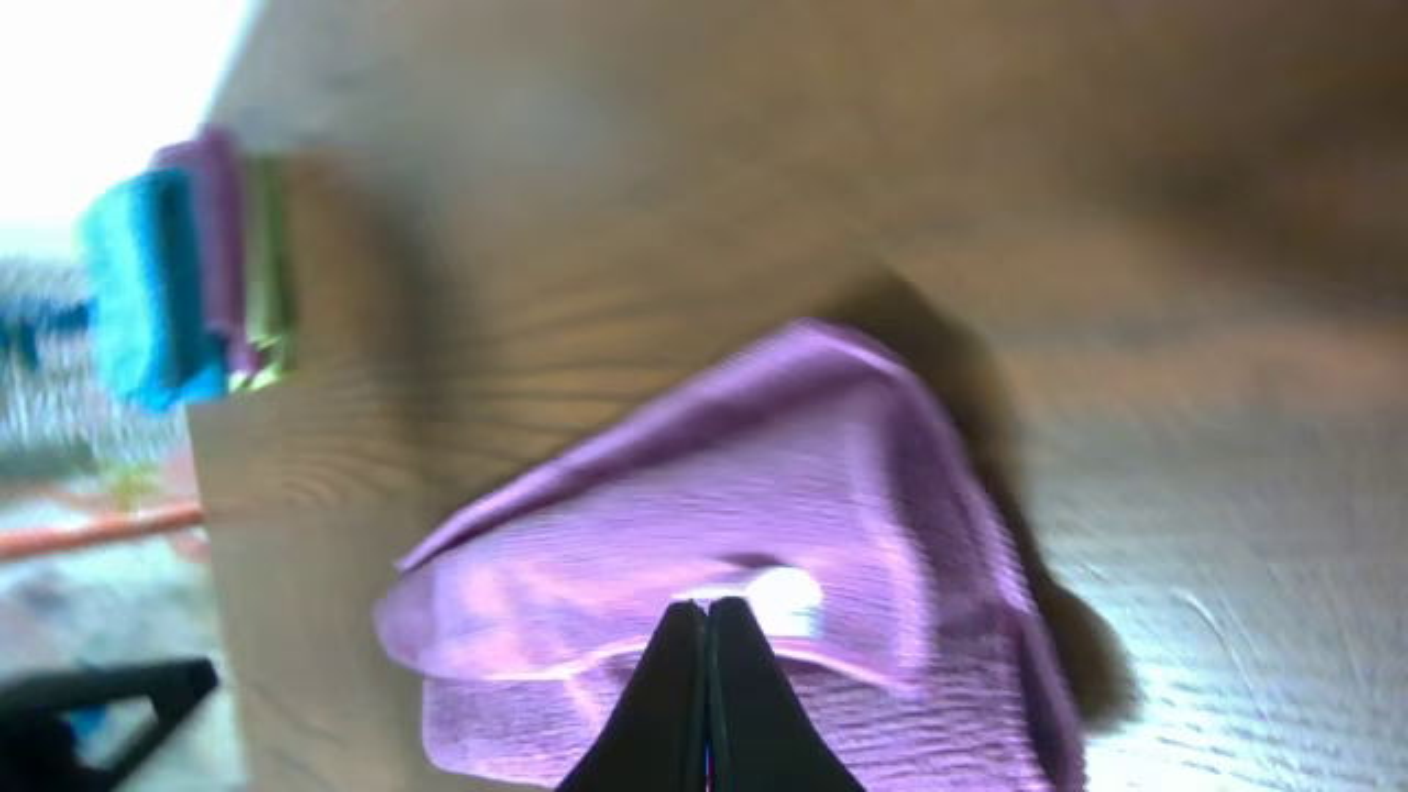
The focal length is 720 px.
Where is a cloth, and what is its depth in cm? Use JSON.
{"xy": [159, 350], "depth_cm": 44.3}
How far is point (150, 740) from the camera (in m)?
0.258
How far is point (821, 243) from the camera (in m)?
0.179
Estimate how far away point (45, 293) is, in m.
0.897
